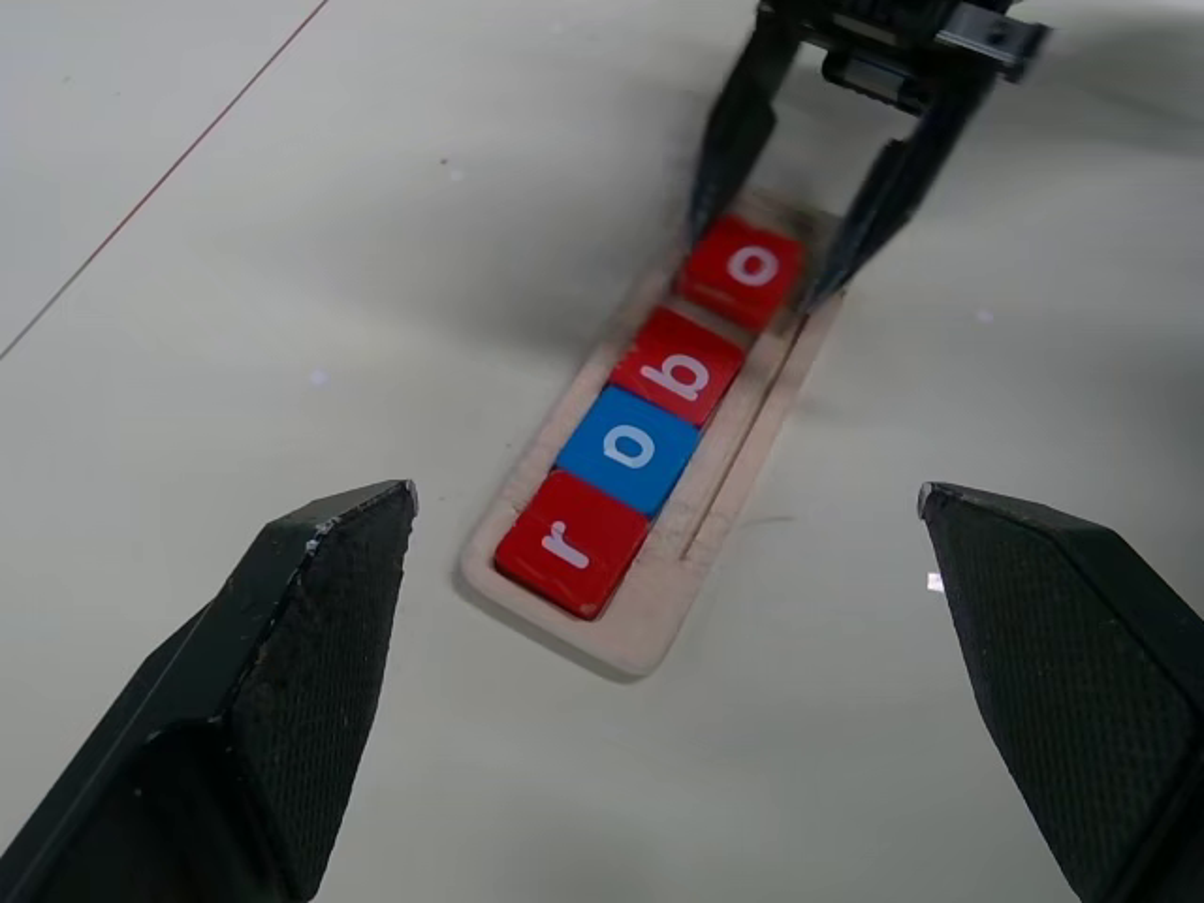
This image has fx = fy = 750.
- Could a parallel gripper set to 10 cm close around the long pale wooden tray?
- yes
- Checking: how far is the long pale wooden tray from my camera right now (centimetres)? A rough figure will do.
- 19 cm
